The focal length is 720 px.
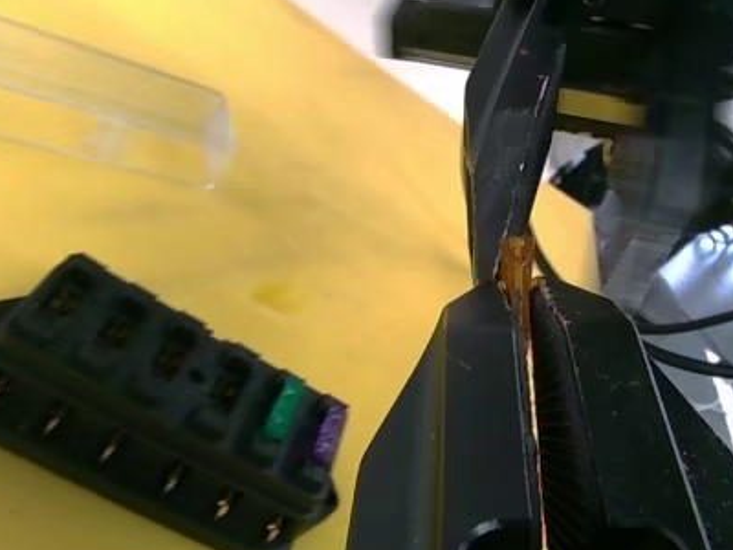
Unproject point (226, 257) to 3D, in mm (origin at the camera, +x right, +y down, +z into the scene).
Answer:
(-49, -7, 263)

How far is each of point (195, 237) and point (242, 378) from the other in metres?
0.080

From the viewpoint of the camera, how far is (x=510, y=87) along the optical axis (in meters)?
0.132

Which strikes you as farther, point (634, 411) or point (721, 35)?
point (721, 35)

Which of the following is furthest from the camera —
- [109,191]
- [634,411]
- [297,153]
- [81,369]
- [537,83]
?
[297,153]

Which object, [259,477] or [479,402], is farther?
[259,477]

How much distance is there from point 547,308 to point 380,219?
0.828 feet

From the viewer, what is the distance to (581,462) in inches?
2.44

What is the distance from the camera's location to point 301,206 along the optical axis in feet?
1.002

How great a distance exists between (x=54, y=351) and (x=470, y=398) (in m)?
0.133

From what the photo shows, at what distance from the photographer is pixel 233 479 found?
0.610ft

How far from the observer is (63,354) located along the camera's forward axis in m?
0.173

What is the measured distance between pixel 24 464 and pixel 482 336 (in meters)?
0.147

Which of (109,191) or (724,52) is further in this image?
(109,191)

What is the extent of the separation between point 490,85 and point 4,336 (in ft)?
0.392

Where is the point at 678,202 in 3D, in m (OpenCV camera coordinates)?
(0.056, -0.013, 0.124)

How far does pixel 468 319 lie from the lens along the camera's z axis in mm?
78

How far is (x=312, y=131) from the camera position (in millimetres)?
350

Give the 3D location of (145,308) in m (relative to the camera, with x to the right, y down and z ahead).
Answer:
(-0.056, 0.008, 0.193)

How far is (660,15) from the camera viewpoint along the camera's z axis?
0.474 ft

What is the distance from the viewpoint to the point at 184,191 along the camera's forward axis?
0.891 ft

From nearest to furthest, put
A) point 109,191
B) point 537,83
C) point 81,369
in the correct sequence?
point 537,83 < point 81,369 < point 109,191

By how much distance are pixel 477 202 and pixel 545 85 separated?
30 millimetres
